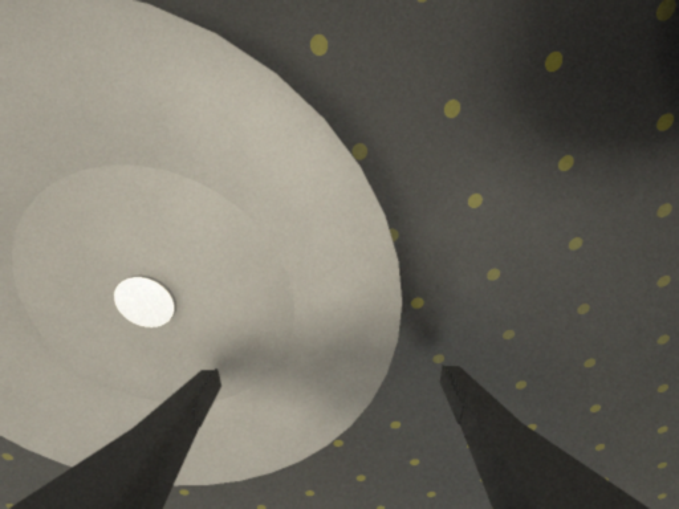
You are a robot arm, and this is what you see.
Depth estimate for the plate near (191, 212), please.
A: 19.9 centimetres
B: 4.7 centimetres
C: 9.7 centimetres

C: 9.7 centimetres

please estimate depth for point (570, 195)
A: 10.1 centimetres
B: 6.6 centimetres

A: 10.1 centimetres

Which is farther out, the coin near (145, 301) or point (508, 29)?
A: point (508, 29)
B: the coin near (145, 301)

B: the coin near (145, 301)

Could you estimate how far point (462, 232) is from the camera?
A: 6.8 centimetres
B: 10.6 centimetres

B: 10.6 centimetres

Give the 3D distance separating the plate near (191, 212) and the coin near (145, 301).
A: 4.3 centimetres
B: 6.2 centimetres

A: 4.3 centimetres

